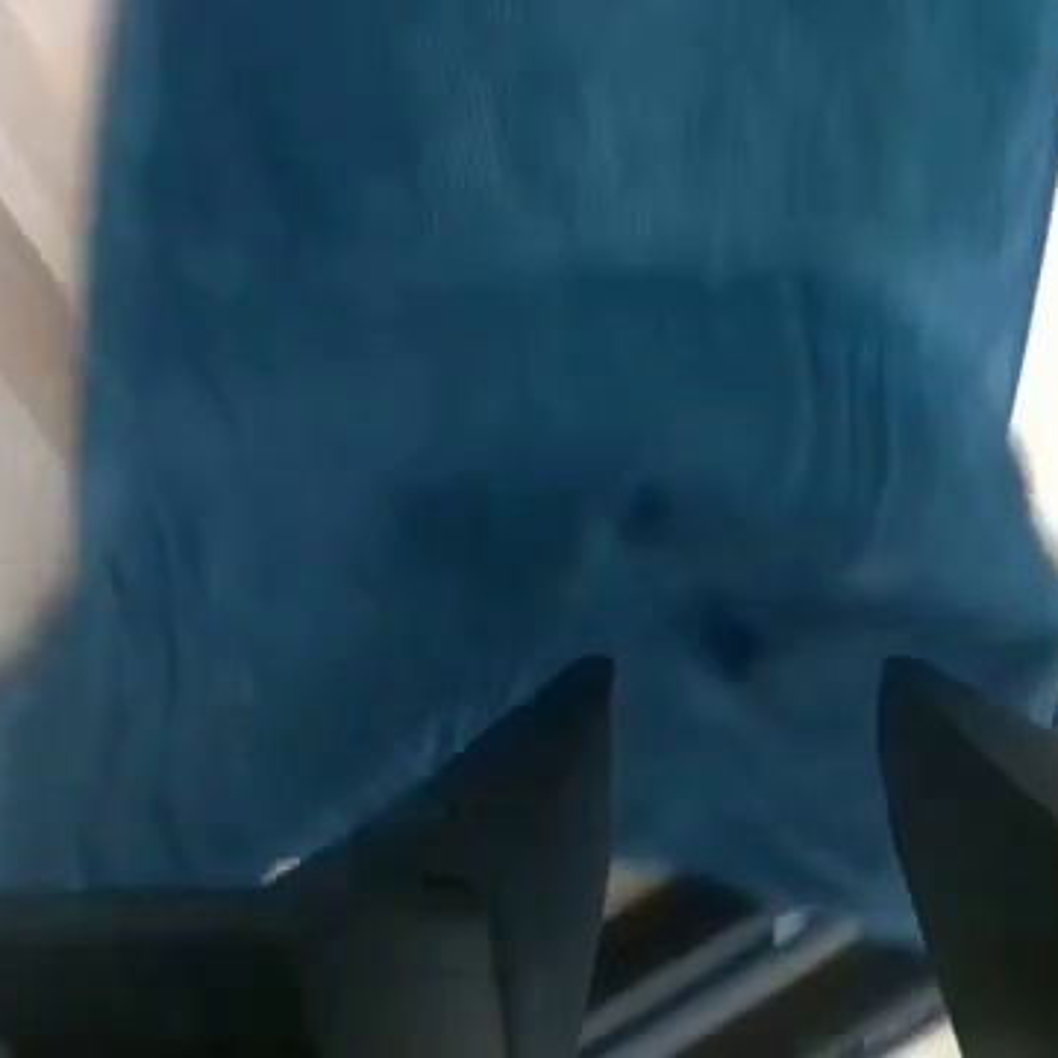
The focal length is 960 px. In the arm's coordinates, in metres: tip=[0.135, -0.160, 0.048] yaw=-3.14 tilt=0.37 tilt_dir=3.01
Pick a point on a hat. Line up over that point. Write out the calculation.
Hat: pixel (589, 442)
Going straight down, the gripper lands at: (614, 517)
Error right in the image ≈ -0.004 m
Error up in the image ≈ 0.013 m
Image right, in the arm's axes = (cos(yaw), sin(yaw)) = (cos(-3.14), sin(-3.14)) = (-1.000, -0.002)
Image up, in the arm's axes = (-sin(yaw), cos(yaw)) = (0.002, -1.000)
Move = error right × image right + error up × image up = -0.004 × (-1.000, -0.002) + 0.013 × (0.002, -1.000) = (0.004, -0.013) m
New position = tip + move = (0.135, -0.160) + (0.004, -0.013) = (0.139, -0.173) m
Distance to move = √(0.004² + (-0.013)²) = 0.014 m
Lined up before the move (within 0.02 m)? 0.014 < 0.02, so yes
